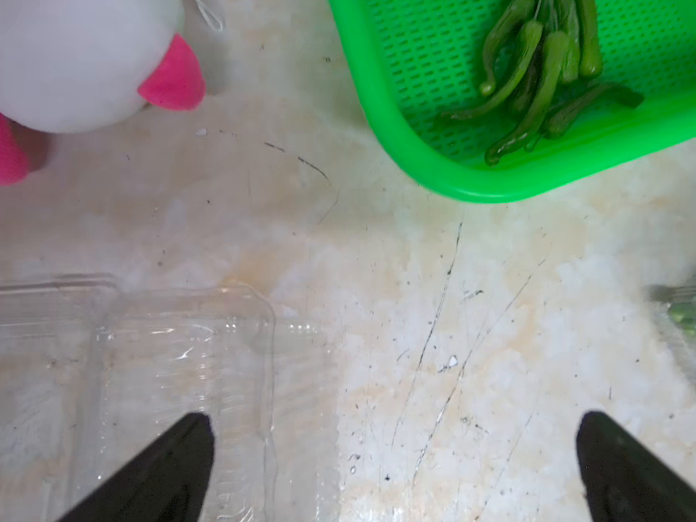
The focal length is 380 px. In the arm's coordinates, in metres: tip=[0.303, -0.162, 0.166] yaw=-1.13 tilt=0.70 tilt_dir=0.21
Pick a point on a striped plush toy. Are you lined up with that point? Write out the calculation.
Striped plush toy: pixel (28, 24)
Spot straight below the gripper: (345, 352)
Offset right in the picture ≈ -0.155 m
Offset up in the picture ≈ 0.147 m
Picture right, in the arm's axes = (cos(yaw), sin(yaw)) = (cos(-1.13), sin(-1.13)) = (0.427, -0.904)
Picture up, in the arm's axes = (-sin(yaw), cos(yaw)) = (0.904, 0.427)
Move = offset right × picture right + offset up × picture up = -0.155 × (0.427, -0.904) + 0.147 × (0.904, 0.427) = (0.067, 0.203) m
Goal = tip + move = (0.303, -0.162) + (0.067, 0.203) = (0.370, 0.041) m
Distance to move = √(0.067² + 0.203²) = 0.214 m
Lined up (within 0.02 m)? 0.214 ≥ 0.02, so no
